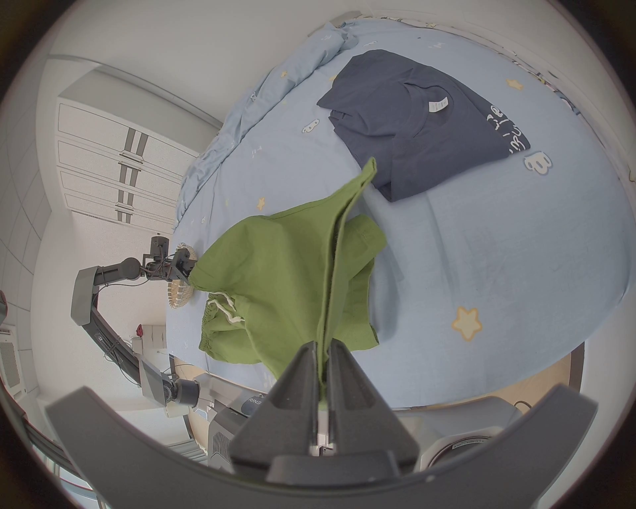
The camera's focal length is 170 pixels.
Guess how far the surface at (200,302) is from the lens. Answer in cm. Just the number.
53.8
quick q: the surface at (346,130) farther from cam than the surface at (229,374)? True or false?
False
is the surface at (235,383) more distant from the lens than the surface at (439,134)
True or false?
True
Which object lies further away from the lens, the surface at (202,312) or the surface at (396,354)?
surface at (202,312)
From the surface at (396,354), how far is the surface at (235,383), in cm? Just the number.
41.1
